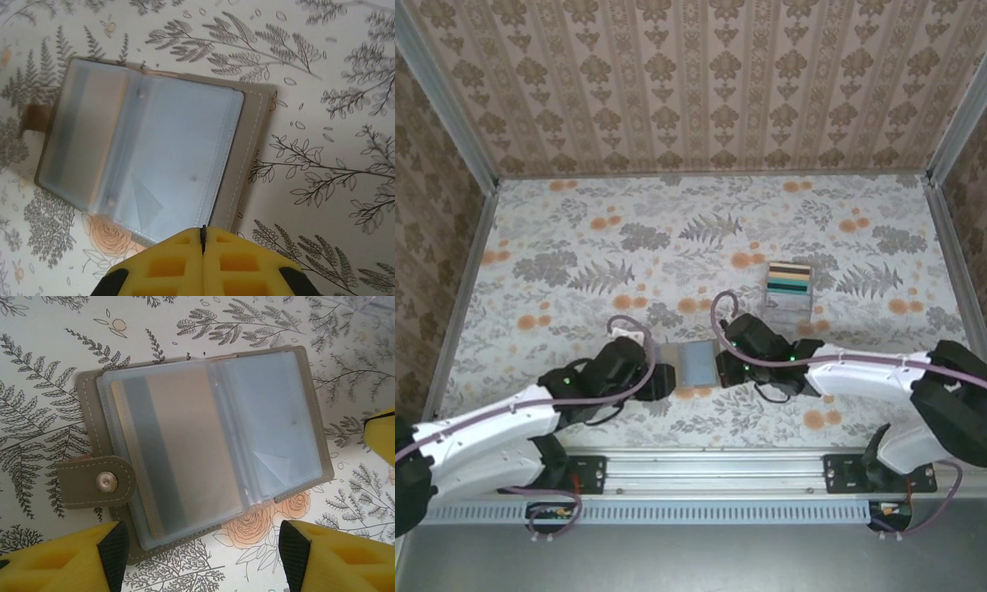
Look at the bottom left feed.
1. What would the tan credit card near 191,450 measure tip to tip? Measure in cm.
8.7
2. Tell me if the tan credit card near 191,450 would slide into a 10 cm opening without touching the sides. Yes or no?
Yes
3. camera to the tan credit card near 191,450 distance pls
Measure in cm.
13.4
